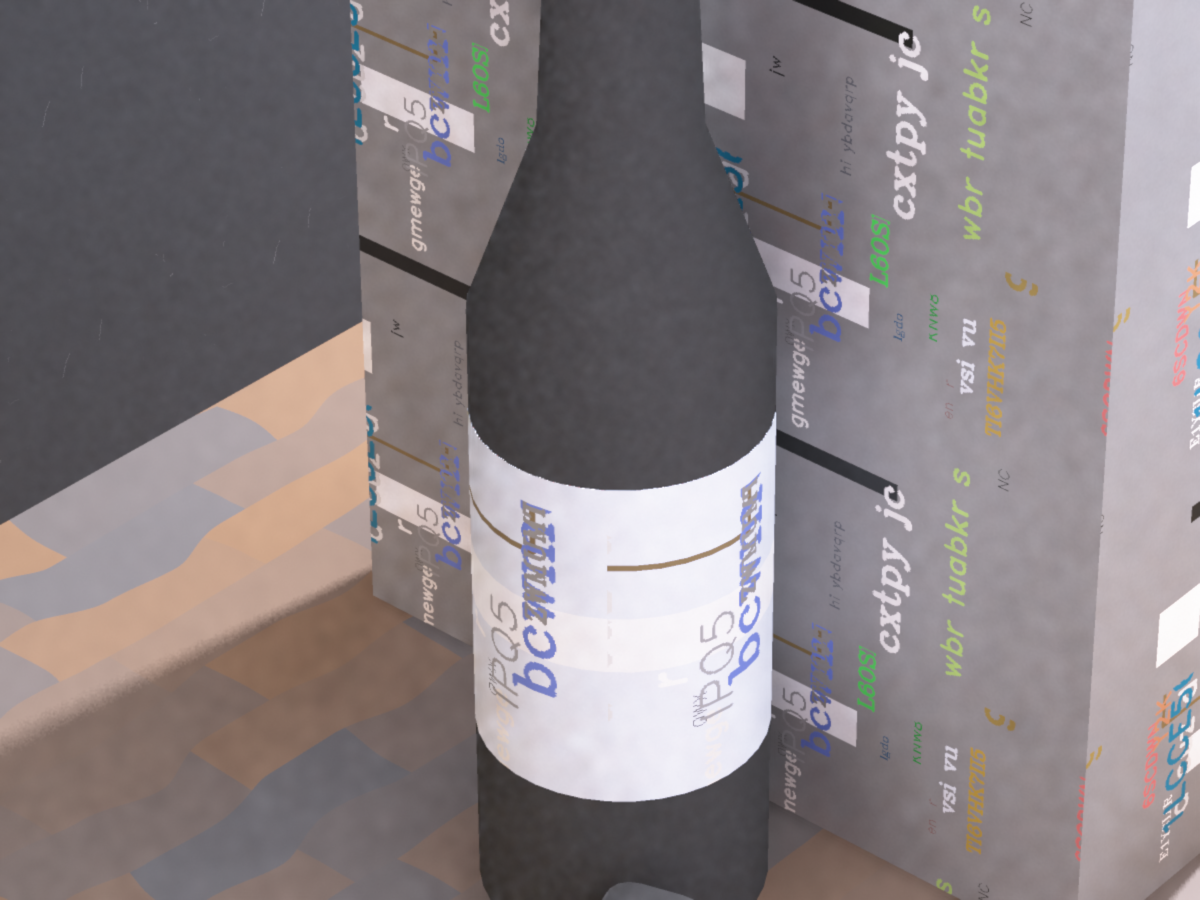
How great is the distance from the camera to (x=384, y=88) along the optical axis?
40.70 inches

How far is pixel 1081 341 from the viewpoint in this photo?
93.1 centimetres

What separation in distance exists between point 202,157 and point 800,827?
21.9cm

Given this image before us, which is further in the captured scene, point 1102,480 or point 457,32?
point 457,32

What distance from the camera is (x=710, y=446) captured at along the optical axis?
94.8 cm

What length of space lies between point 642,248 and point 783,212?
5.1 centimetres

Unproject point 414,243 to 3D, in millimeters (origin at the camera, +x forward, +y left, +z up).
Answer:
(1050, 39, 43)

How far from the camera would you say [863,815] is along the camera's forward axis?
3.393 ft

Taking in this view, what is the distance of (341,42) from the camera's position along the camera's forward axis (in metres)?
1.162

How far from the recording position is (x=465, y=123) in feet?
3.351

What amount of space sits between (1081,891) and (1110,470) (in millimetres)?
102

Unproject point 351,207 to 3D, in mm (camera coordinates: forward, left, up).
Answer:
(1189, 59, 58)

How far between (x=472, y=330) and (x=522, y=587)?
0.053m

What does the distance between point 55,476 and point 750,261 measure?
256 millimetres

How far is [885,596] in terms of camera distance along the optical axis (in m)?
0.999

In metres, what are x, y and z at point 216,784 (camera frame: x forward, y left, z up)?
(1.060, 0.081, -0.071)

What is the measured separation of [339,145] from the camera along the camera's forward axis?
3.859 ft

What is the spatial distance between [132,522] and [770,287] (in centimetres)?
23.5

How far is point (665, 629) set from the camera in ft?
3.173
